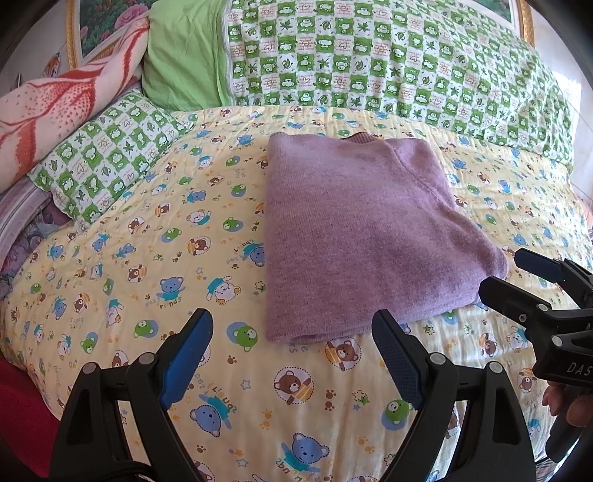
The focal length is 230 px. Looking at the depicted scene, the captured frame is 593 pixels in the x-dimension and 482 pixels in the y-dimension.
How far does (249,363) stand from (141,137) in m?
0.467

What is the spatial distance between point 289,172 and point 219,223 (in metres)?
0.110

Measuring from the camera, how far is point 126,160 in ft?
1.096

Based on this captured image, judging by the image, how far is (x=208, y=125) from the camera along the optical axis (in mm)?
437

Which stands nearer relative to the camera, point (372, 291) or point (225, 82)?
point (372, 291)

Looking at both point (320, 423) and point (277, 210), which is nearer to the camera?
point (320, 423)

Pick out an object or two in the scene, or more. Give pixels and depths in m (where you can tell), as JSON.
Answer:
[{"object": "green-and-white checked blanket", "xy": [389, 59]}, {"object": "folded purple knit sweater", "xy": [360, 237], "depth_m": 0.179}, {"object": "yellow bear-print bed quilt", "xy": [148, 260], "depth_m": 0.243}, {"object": "red-and-cream patterned blanket", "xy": [63, 108]}]

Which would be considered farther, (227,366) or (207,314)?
(227,366)

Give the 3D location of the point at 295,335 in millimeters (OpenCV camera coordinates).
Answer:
(2, 62, 158)

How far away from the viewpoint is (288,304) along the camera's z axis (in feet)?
0.543

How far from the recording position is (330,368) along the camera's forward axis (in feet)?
0.526

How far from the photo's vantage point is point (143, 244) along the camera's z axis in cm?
26.1

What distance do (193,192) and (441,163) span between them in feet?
1.464

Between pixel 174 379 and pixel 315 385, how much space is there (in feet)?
0.392

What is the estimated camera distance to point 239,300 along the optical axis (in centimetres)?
20.7

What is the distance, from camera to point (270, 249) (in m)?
0.194

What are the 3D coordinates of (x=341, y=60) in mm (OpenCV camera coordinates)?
(103, -404, 359)

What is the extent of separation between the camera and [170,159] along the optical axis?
38.2cm
